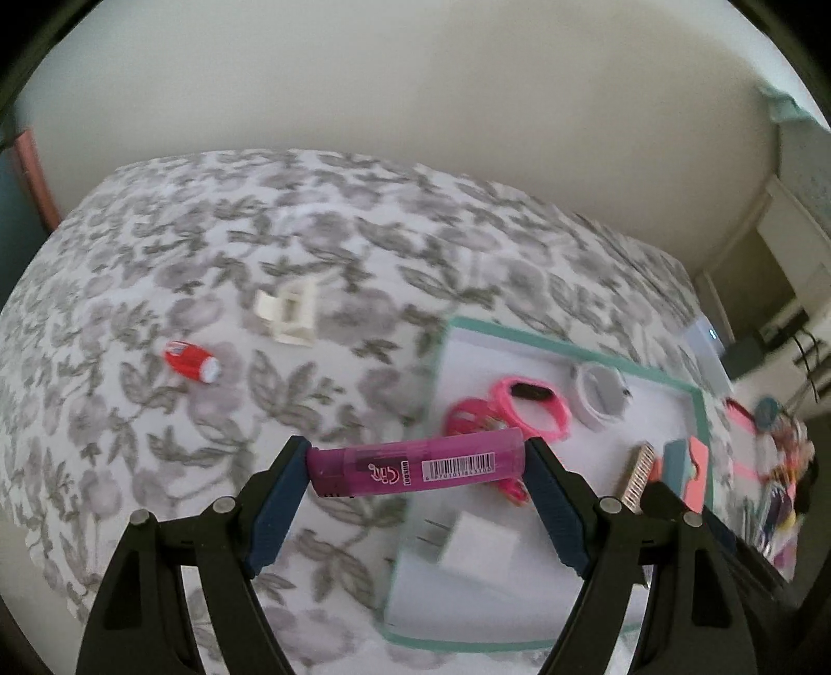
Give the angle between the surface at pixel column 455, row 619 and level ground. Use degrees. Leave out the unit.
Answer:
0
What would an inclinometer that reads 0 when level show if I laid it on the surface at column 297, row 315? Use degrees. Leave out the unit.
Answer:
22
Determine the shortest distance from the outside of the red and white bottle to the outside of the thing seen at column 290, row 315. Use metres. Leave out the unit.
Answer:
0.048
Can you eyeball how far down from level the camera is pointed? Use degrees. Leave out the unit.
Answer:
57
